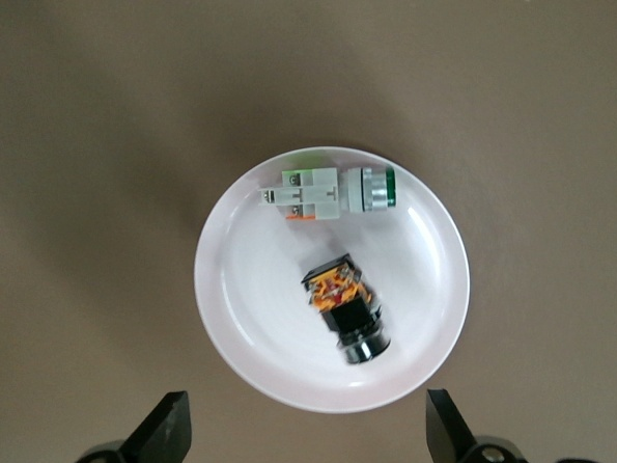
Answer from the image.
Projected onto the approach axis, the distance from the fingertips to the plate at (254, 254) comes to 13 cm.
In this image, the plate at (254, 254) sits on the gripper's left.
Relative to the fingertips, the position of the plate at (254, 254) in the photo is higher.
